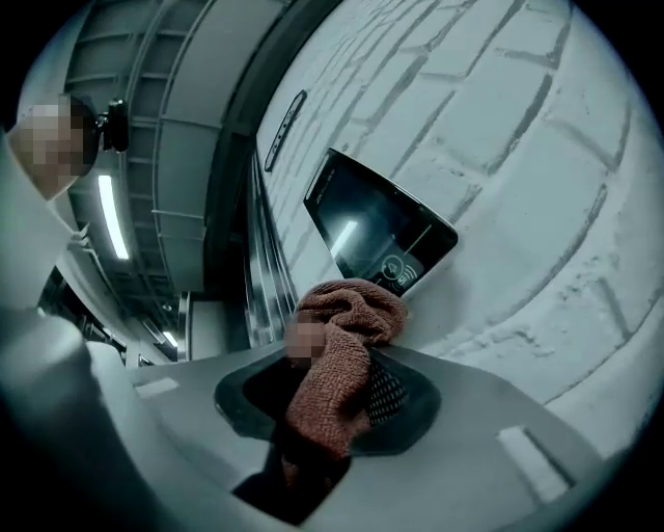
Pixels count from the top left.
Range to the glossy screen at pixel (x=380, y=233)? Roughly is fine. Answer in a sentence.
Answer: The camera is 9cm from the glossy screen at pixel (x=380, y=233).
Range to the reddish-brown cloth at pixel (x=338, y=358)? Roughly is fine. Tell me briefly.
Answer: Around 8cm.
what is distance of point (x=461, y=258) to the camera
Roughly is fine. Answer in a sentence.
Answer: That's 8cm.
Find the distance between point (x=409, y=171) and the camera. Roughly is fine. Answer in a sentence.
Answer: Its depth is about 10cm.
